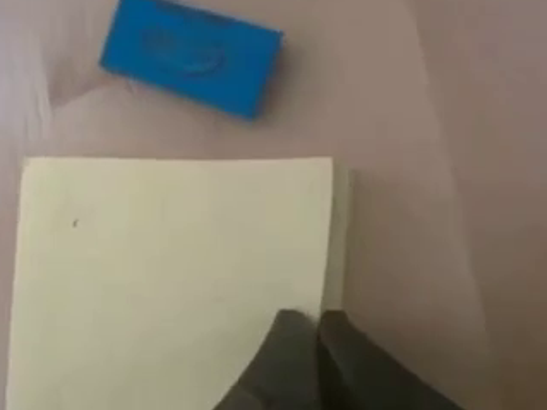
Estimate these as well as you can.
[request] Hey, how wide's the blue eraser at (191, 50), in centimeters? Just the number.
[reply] 1.6
